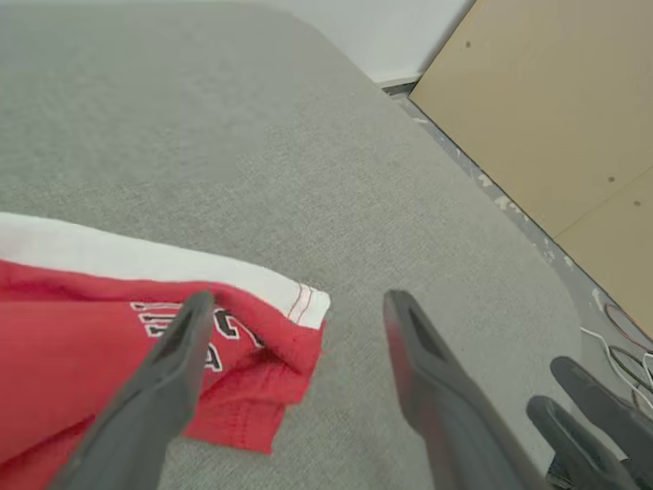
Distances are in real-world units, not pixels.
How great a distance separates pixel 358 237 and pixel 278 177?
0.068m

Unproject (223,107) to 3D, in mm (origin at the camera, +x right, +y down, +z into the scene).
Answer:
(-73, -97, 310)

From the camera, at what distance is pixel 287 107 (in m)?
0.358

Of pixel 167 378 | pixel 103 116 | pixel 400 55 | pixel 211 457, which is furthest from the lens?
pixel 400 55

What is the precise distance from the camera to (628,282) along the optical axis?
3.456ft

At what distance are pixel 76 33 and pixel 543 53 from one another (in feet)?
3.459

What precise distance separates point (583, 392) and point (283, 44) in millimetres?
395

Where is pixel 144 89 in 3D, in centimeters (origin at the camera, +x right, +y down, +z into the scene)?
(-11.8, -10.1, 28.0)

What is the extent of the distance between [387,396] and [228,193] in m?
0.151

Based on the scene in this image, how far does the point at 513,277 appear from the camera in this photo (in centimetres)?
39.9

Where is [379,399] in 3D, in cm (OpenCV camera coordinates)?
(2.9, 8.6, 23.3)

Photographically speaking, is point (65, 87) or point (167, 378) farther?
point (65, 87)

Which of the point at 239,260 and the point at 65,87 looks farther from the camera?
the point at 65,87

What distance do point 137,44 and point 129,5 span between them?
6.3 cm

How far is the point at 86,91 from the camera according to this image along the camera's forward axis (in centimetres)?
25.1

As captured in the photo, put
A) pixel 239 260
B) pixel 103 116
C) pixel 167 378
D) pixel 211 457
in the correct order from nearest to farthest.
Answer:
pixel 167 378, pixel 211 457, pixel 239 260, pixel 103 116

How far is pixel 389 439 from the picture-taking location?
0.222 m

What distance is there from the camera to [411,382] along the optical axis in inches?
3.31

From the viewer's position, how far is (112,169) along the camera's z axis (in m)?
0.224

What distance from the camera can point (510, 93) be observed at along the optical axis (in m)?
1.123

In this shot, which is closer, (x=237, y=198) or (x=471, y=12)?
(x=237, y=198)

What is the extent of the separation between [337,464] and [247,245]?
126 mm

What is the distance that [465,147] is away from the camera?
1.294 m
